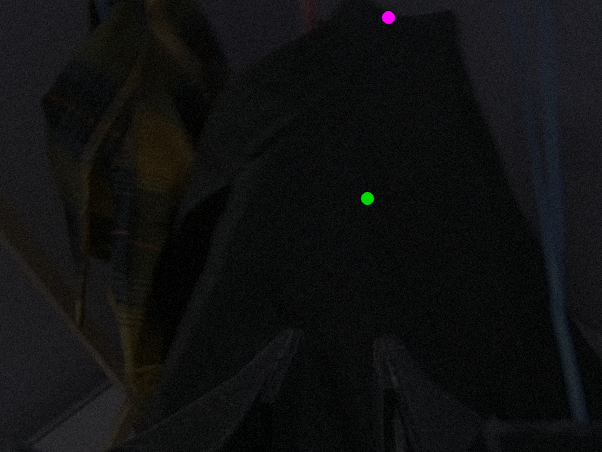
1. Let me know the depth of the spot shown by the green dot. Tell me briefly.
Estimated at 0.397 m.
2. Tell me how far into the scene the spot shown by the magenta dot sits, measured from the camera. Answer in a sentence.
I'd say 0.396 m.
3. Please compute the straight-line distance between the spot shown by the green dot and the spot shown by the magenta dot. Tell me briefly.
~0.118 m
